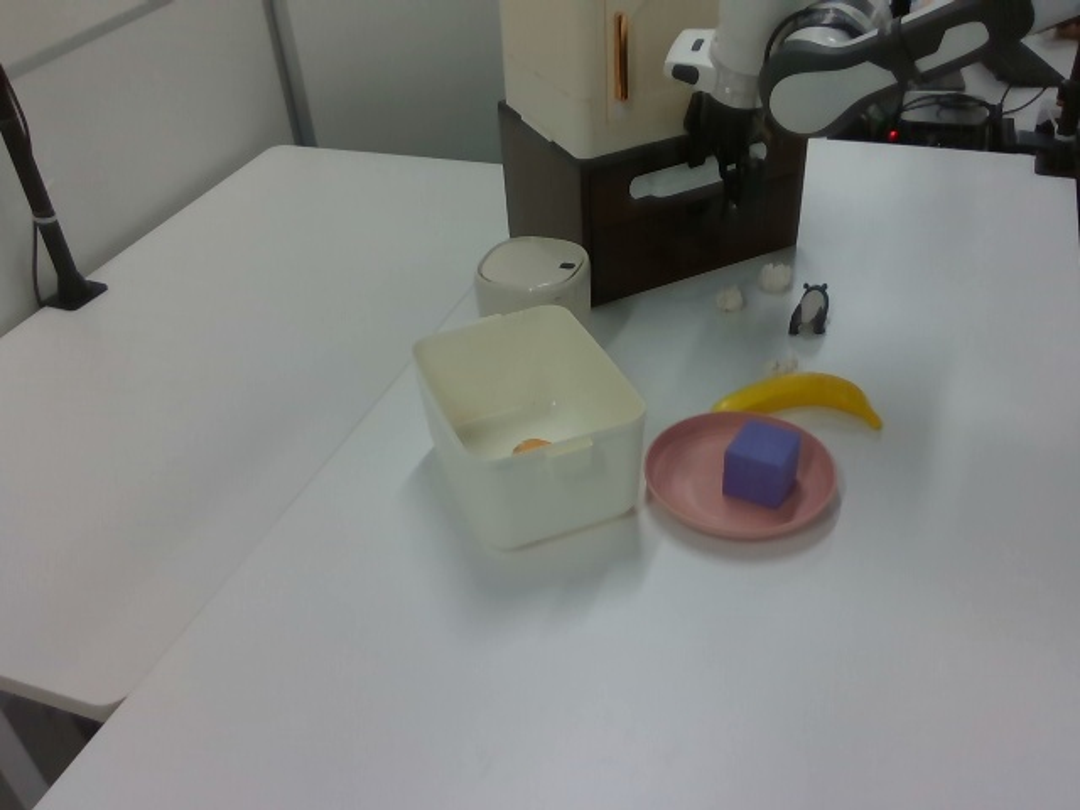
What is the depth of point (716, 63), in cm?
112.3
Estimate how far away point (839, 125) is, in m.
1.018
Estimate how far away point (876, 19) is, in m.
1.027
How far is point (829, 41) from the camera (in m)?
0.987
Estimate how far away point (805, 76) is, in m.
0.985
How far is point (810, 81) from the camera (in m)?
0.984
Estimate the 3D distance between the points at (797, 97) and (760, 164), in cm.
20.8
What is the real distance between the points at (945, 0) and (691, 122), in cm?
41.8
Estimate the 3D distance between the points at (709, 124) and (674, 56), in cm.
9.0
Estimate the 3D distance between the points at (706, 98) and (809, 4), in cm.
17.3
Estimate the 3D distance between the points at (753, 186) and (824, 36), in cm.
24.9
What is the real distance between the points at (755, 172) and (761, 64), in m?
0.142
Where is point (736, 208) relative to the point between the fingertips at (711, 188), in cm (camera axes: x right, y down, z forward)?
2.5, 3.4, -4.1
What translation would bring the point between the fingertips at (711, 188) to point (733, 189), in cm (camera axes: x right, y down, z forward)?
1.5, 1.7, -6.9
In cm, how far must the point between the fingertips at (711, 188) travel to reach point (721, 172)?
7.3
